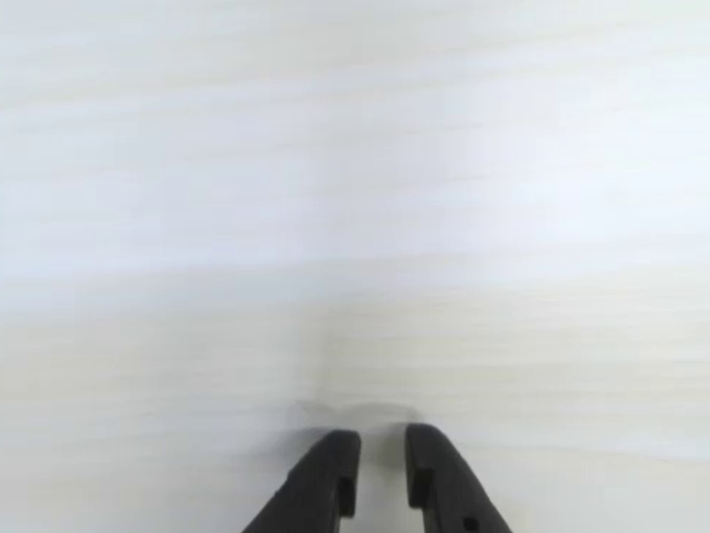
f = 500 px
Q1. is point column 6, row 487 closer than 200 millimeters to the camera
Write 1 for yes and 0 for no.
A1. 1

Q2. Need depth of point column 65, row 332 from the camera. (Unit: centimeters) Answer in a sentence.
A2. Point column 65, row 332 lies at roughly 13.3 centimeters from the camera.

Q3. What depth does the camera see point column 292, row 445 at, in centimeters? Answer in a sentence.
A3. From where the picture was taken, point column 292, row 445 is about 13.0 centimeters away.

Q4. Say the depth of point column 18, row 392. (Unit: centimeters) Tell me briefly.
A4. The depth of point column 18, row 392 is 13.3 centimeters.

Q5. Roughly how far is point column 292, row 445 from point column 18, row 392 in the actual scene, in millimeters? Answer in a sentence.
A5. The estimated distance from point column 18, row 392 to point column 292, row 445 is 79 millimeters.

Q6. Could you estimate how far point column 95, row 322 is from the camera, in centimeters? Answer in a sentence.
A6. In this image, the depth of point column 95, row 322 is roughly 13.3 centimeters.

